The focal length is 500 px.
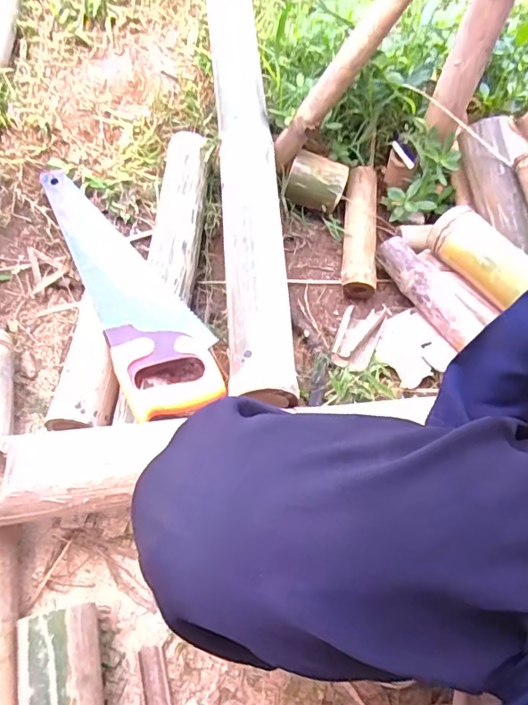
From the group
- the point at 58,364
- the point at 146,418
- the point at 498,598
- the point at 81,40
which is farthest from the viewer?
the point at 81,40

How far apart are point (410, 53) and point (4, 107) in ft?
2.17

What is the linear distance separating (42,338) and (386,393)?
509mm

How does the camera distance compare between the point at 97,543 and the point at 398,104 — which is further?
the point at 398,104

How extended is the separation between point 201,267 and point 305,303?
17.9 centimetres

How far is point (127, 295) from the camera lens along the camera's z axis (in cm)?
66.8

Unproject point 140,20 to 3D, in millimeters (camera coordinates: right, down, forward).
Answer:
(-229, -614, 921)

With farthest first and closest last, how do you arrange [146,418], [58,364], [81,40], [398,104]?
1. [81,40]
2. [398,104]
3. [58,364]
4. [146,418]

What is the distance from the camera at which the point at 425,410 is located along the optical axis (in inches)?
25.47

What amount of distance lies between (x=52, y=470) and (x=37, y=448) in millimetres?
35

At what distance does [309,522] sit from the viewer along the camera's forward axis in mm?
247

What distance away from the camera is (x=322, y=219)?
833 millimetres

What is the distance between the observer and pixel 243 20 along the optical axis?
2.848ft

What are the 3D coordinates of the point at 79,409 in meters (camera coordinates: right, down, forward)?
(-0.225, 0.069, 0.607)

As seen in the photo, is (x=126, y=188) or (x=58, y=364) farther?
(x=126, y=188)

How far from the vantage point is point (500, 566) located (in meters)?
0.27

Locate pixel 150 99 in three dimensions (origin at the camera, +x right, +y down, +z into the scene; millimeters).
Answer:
(-197, -439, 862)

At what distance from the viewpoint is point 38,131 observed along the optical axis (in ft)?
2.76

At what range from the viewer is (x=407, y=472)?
0.875ft

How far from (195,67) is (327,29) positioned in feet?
0.79

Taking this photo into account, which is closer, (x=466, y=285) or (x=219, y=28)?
(x=466, y=285)

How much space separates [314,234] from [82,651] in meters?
0.66

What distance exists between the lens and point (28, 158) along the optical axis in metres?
0.83
